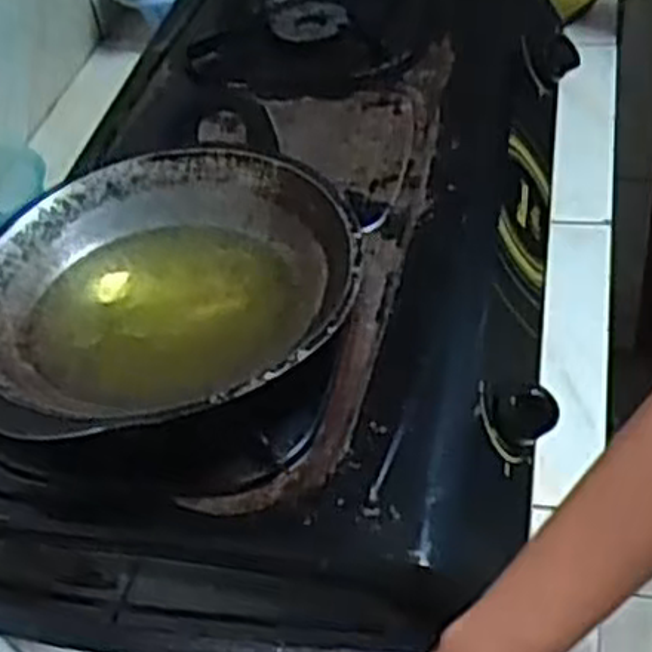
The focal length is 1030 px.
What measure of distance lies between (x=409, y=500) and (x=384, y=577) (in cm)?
4.3

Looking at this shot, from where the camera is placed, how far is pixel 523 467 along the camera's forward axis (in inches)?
24.88

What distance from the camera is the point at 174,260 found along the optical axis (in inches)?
26.55

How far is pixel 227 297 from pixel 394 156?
8.02 inches

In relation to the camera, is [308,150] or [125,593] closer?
[125,593]

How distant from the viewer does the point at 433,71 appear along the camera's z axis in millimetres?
844

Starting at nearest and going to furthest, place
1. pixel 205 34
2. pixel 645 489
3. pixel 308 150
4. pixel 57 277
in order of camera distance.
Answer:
1. pixel 645 489
2. pixel 57 277
3. pixel 308 150
4. pixel 205 34

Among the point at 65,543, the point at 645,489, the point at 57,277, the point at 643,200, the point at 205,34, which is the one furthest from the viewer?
the point at 643,200

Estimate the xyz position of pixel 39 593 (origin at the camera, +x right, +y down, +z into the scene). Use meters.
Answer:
(-0.175, 0.164, 0.644)

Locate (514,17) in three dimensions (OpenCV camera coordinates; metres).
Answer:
(0.174, -0.284, 0.937)

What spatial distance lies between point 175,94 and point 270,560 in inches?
18.21

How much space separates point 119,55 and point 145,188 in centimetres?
52.3

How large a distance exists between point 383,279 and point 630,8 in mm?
827

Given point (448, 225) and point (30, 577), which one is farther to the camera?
point (448, 225)

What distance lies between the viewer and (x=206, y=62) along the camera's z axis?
89.3 cm

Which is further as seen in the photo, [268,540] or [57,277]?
[57,277]

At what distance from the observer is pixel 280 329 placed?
0.621 meters

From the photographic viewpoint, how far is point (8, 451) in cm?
61.0

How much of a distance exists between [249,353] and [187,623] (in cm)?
16.4

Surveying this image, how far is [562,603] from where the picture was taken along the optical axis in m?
0.463

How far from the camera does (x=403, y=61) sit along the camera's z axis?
854 millimetres

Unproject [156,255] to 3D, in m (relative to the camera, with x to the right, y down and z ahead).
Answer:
(-0.111, -0.046, 0.677)

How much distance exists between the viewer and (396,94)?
0.832 m
